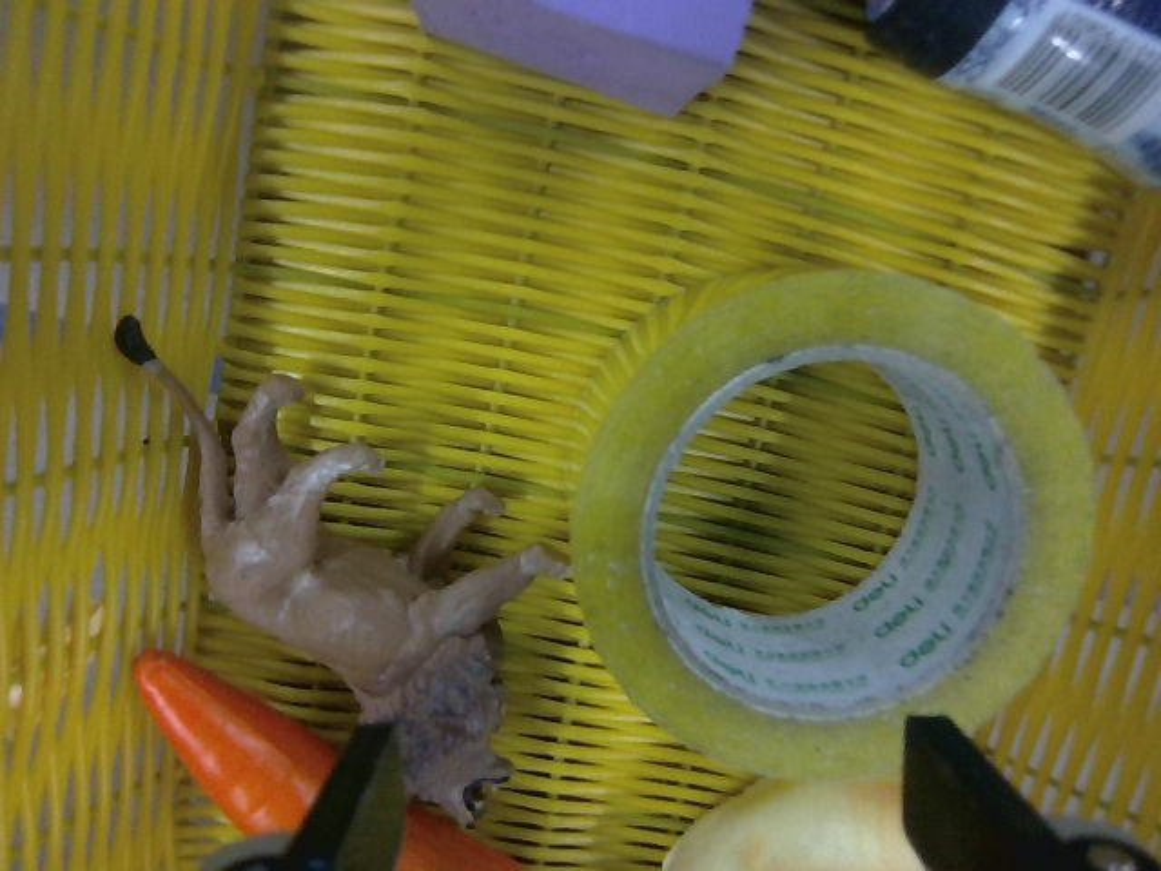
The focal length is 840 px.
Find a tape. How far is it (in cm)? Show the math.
Position in the image: (808, 694)
Edge pixels: (574, 525), (1091, 525)
Span in the image = 1091 − 574 = 517 px
Physical span ≈ 10.7 cm
Distance = focal length × physical span ÷ span in the image = 840 × 10.7 ÷ 517 = 17.4 cm
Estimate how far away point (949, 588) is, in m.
0.195
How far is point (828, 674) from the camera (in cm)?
19.7
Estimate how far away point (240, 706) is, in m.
0.204
